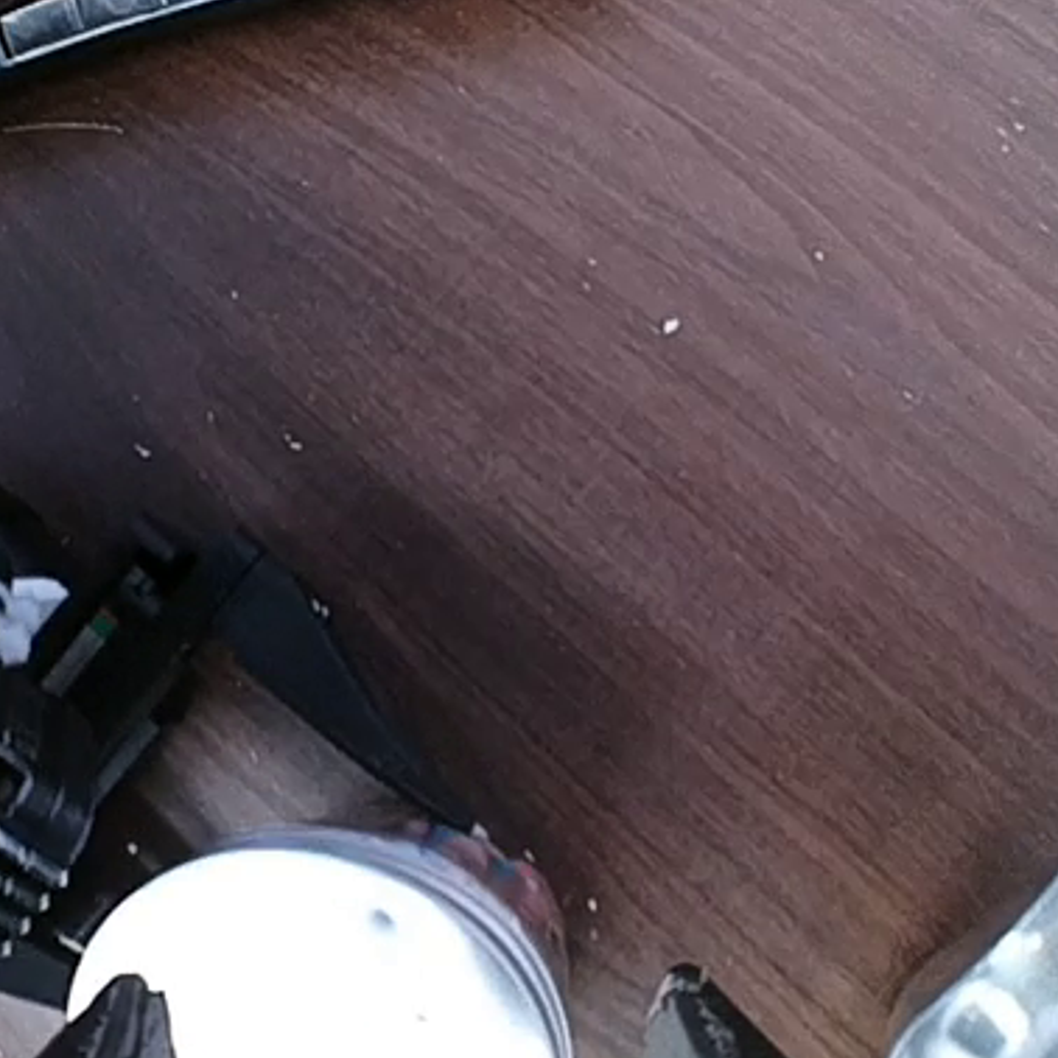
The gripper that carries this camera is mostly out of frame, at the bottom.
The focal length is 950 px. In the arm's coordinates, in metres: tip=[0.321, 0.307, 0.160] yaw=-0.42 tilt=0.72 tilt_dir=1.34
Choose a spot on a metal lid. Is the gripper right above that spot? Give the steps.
Metal lid: pixel (365, 1037)
Spot straight below the gripper: (448, 960)
Gap right in the image ≈ -0.013 m
Gap up in the image ≈ -0.013 m
Image right, in the arm's axes = (cos(yaw), sin(yaw)) = (cos(-0.42), sin(-0.42)) = (0.913, -0.408)
Image up, in the arm's axes = (-sin(yaw), cos(yaw)) = (0.408, 0.913)
Move = gap right × image right + gap up × image up = -0.013 × (0.913, -0.408) + (-0.013) × (0.408, 0.913) = (-0.017, -0.007) m
Goal = tip + move = (0.321, 0.307) + (-0.017, -0.007) = (0.304, 0.300) m
Length of the move = √((-0.017)² + (-0.007)²) = 0.018 m
Lined up (within 0.02 m)? 0.018 < 0.02, so yes
